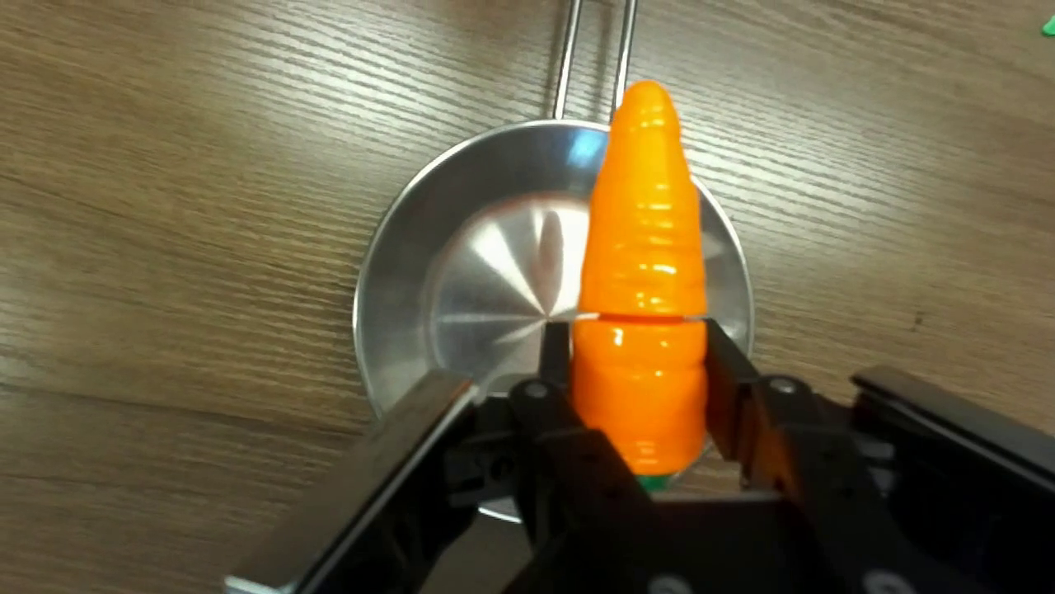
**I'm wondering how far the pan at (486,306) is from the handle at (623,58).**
11.1 centimeters

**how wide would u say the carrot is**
3.0 centimeters

